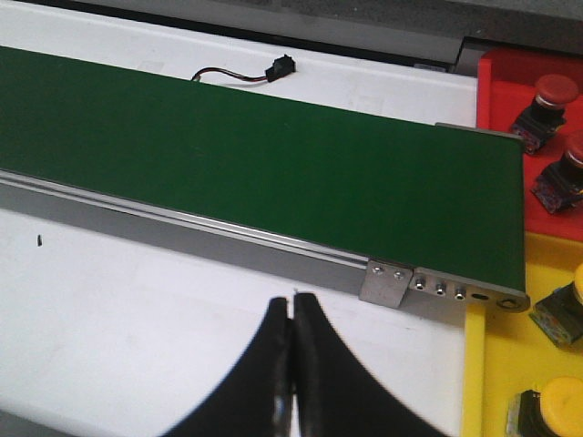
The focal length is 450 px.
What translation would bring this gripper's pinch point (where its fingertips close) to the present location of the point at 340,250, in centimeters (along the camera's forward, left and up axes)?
(22.2, -3.6, 0.0)

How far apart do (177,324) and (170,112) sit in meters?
0.194

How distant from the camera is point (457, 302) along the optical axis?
385 millimetres

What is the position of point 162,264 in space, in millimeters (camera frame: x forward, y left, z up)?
(411, 116, -52)

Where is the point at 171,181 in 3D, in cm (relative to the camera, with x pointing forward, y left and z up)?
(37.7, 9.8, 2.2)

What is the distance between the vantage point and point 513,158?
0.383 meters

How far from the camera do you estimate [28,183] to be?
0.388 metres

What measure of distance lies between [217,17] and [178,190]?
33.1cm

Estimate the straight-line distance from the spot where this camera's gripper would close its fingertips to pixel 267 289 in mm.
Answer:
283

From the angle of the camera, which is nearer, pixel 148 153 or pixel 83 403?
pixel 83 403

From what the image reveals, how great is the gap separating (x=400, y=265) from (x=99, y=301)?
0.839 feet

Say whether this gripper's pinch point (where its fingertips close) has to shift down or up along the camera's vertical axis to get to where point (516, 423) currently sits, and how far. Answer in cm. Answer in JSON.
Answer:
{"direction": "down", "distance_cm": 11.6}

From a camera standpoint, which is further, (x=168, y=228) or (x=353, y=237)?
(x=168, y=228)

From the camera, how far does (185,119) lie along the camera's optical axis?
0.418m

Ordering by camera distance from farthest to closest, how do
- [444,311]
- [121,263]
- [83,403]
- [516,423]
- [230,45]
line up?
[230,45] > [121,263] > [444,311] > [83,403] > [516,423]

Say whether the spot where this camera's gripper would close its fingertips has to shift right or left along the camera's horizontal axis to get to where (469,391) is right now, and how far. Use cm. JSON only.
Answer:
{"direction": "right", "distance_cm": 12.4}

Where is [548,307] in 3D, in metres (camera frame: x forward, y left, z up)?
(0.352, -0.202, -0.077)

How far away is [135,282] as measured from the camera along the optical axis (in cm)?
40.1

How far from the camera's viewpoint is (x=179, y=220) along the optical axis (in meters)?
0.365

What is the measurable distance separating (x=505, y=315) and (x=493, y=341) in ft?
0.088

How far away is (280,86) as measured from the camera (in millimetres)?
549

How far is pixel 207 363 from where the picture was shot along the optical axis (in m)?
0.360

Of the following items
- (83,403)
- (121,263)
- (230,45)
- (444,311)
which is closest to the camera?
(83,403)

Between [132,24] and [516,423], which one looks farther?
[132,24]

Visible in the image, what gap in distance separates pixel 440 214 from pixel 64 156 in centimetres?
32.2

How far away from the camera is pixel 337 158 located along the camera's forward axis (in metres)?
0.388

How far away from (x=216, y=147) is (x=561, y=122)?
1.105 feet
